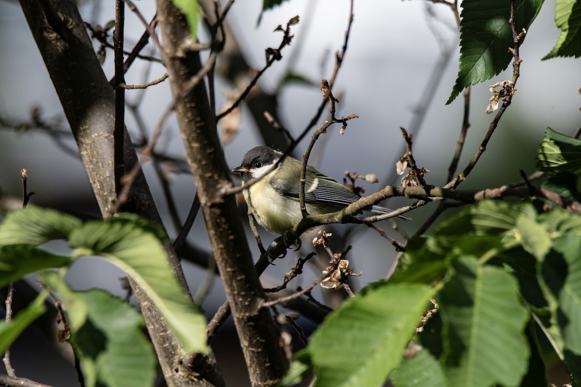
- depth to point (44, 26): 0.712 m
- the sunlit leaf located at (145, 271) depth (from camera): 0.503 m
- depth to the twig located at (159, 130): 0.544 m
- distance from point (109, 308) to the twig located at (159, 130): 0.121 m
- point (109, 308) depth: 0.501 m
